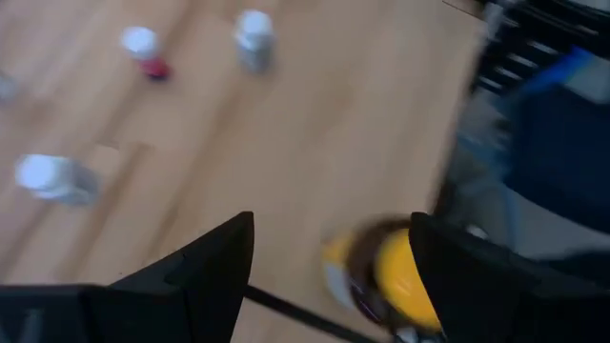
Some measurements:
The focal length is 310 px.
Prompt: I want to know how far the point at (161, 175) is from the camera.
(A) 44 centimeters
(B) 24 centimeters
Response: (A)

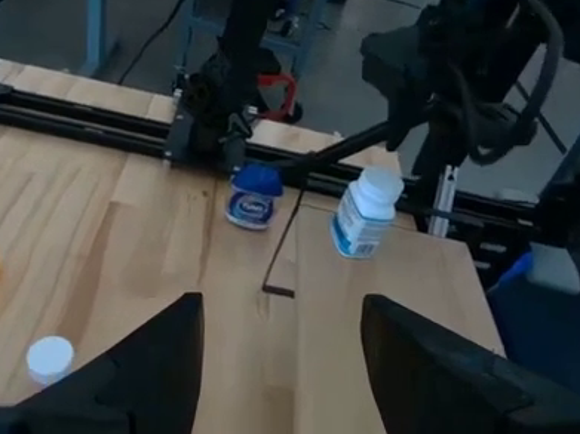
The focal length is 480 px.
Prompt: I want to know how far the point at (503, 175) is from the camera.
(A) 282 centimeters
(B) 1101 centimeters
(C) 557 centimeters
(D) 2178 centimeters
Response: (A)

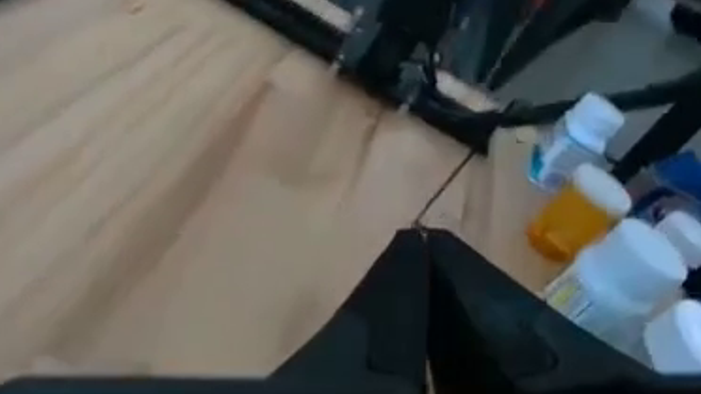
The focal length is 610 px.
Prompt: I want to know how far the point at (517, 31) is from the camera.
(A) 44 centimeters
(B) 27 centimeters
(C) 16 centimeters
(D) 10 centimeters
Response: (B)

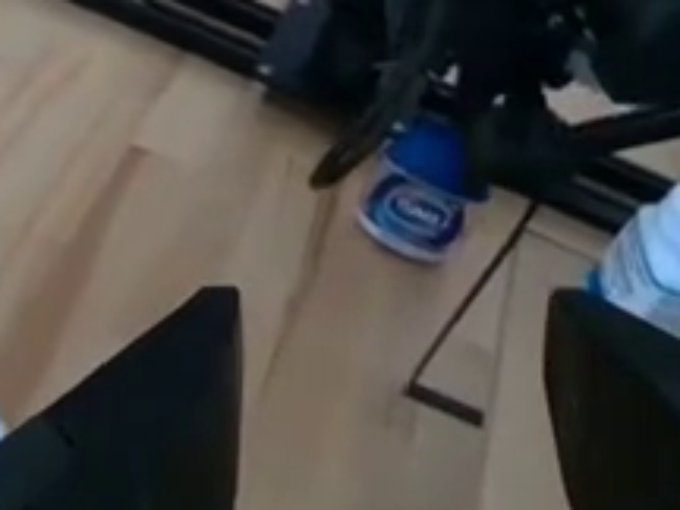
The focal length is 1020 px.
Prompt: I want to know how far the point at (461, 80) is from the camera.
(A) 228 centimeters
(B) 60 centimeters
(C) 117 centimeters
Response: (B)

